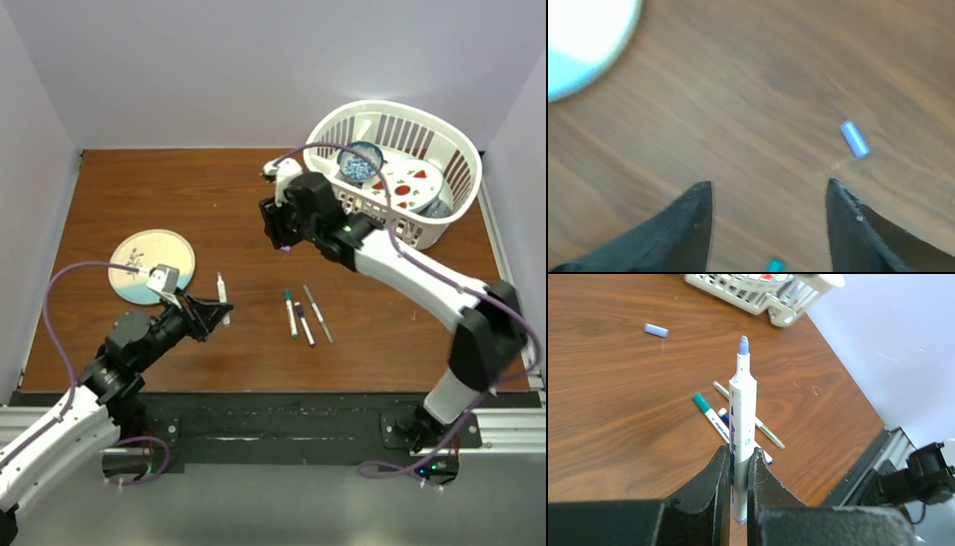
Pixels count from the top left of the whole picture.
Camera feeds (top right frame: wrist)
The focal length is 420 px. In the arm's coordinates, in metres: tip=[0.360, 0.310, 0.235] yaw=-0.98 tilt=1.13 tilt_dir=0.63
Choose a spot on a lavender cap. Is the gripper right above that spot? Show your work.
Lavender cap: at (852, 139)
Where the gripper would land: (788, 221)
Gap right in the image ≈ 0.055 m
Gap up in the image ≈ 0.066 m
Image right, in the arm's axes = (cos(yaw), sin(yaw)) = (cos(-0.98), sin(-0.98)) = (0.557, -0.830)
Image up, in the arm's axes = (-sin(yaw), cos(yaw)) = (0.830, 0.557)
Move = gap right × image right + gap up × image up = 0.055 × (0.557, -0.830) + 0.066 × (0.830, 0.557) = (0.085, -0.009) m
Goal = tip + move = (0.360, 0.310) + (0.085, -0.009) = (0.445, 0.301) m
Length of the move = √(0.085² + (-0.009)²) = 0.085 m
Lined up (within 0.02 m)? 0.085 ≥ 0.02, so no
